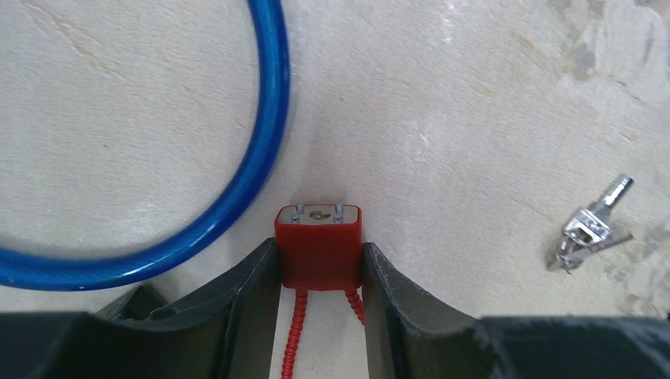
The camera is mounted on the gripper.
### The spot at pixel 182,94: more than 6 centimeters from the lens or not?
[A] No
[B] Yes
B

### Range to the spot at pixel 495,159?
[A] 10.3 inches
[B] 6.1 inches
B

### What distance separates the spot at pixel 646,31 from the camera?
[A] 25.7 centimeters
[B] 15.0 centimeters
B

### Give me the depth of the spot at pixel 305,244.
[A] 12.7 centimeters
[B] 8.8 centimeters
A

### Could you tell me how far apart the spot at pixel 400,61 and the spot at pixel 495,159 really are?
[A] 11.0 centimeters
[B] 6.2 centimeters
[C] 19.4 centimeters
B

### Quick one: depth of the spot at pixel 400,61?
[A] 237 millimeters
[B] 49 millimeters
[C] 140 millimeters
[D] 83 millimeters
C

